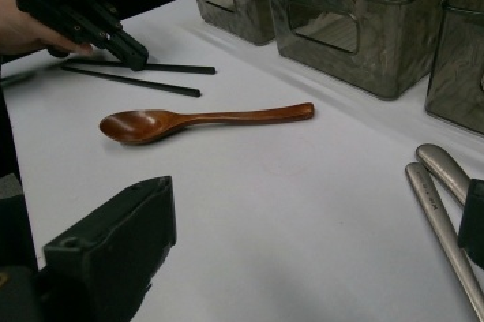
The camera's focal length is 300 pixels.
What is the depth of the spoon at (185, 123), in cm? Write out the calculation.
Actual size ~ 17.8 cm
Opposite edges: (101, 129), (312, 115)
Size in pixels = sqrt((312 - 101)**2 + (129 - 115)**2) = 211 px
Depth = focal length * actual size / size in pixels = 300 * 17.8 / 211 = 25.3 cm
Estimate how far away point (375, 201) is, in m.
0.177
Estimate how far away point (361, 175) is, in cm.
19.2
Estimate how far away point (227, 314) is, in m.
0.147
